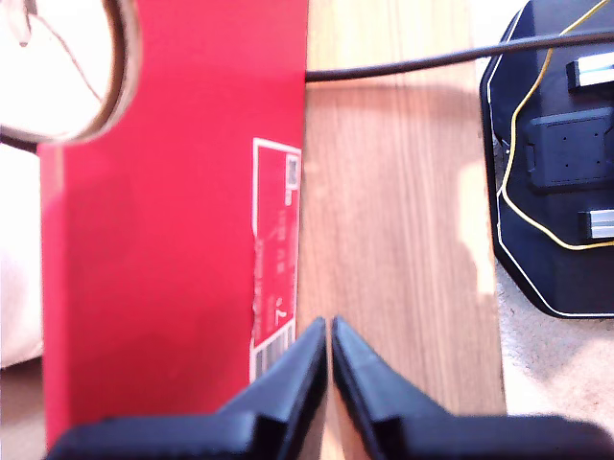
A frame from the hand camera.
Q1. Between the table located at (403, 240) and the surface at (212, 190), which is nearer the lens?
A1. the surface at (212, 190)

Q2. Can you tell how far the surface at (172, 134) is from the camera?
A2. approximately 9.9 centimetres

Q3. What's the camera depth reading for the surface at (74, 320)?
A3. approximately 7.7 centimetres

